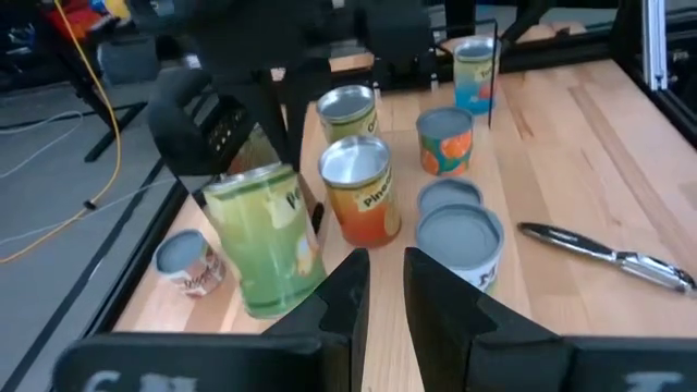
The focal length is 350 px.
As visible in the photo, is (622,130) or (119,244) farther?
(119,244)

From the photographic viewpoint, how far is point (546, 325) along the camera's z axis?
0.33 metres

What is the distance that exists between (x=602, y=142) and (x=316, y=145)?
16.43 inches

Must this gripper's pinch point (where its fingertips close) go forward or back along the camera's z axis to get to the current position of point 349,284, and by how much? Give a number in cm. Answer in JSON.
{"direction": "back", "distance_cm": 3.1}

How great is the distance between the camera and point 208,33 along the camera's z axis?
18.8 cm

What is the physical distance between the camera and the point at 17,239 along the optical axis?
2.06 m

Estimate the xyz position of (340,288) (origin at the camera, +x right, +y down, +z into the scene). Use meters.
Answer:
(-0.002, 0.019, 0.077)

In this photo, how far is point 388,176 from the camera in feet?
1.05

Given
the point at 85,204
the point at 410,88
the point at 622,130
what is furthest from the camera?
the point at 85,204

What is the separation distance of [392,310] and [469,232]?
0.11 m

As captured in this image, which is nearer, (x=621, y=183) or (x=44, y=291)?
(x=621, y=183)

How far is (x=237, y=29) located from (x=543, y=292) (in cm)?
35.1

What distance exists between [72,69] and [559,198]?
109.78 inches

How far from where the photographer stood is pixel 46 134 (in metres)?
3.03

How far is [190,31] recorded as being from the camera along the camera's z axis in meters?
0.19

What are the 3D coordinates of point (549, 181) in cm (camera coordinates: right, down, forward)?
(25.0, -2.3, 44.3)

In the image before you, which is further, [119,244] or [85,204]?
[85,204]

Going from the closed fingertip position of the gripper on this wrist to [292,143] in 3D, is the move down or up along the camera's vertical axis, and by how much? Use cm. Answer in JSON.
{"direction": "up", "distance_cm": 5.8}

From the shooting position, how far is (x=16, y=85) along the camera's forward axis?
141.53 inches

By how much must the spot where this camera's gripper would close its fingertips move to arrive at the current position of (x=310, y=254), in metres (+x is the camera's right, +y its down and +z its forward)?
(-0.040, 0.021, 0.150)

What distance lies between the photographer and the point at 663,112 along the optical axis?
1.612 feet

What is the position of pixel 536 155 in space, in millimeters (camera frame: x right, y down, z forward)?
(253, -61, 479)

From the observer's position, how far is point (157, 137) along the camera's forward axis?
0.953 feet

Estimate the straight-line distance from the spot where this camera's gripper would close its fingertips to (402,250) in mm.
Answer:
262

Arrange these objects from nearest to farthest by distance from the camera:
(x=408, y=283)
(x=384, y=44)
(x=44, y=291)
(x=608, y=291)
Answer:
1. (x=408, y=283)
2. (x=384, y=44)
3. (x=608, y=291)
4. (x=44, y=291)

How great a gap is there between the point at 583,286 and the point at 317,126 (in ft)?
1.53

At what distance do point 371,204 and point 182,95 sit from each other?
0.600ft
